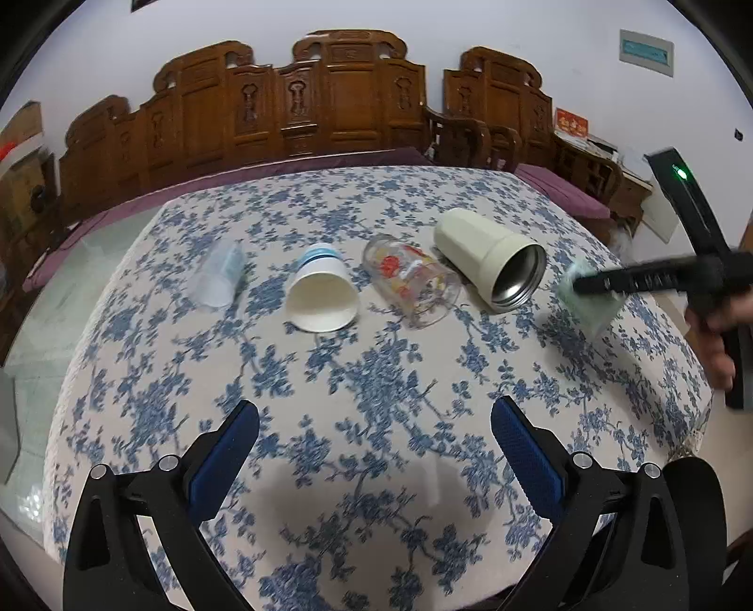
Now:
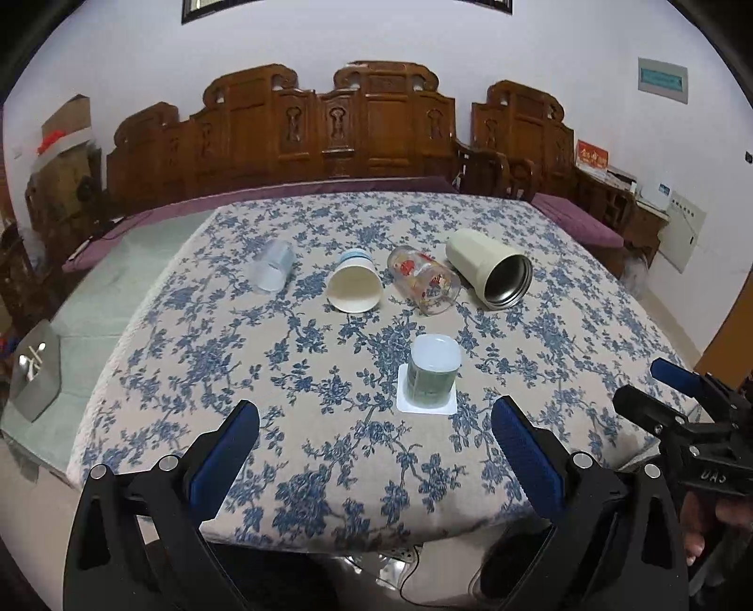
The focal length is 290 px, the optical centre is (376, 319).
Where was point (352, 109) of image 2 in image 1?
[313, 81]
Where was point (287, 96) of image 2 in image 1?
[242, 73]
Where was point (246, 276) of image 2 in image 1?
[190, 288]
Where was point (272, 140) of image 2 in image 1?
[227, 121]
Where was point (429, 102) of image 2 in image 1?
[397, 70]
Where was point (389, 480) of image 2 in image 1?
[396, 566]
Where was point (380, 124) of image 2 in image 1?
[344, 95]
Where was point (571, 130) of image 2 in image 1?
[549, 98]
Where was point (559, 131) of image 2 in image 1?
[536, 99]
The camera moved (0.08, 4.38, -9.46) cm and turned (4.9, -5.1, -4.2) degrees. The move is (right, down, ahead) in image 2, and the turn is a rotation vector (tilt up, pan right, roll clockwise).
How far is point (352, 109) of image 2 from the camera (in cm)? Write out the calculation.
In image 1: (313, 81)
Lens distortion: too large to triangulate
Depth by eye: about 115.0 cm
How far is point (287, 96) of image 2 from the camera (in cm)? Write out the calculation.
In image 1: (242, 73)
Lens distortion: too large to triangulate
Depth by eye: about 107.8 cm
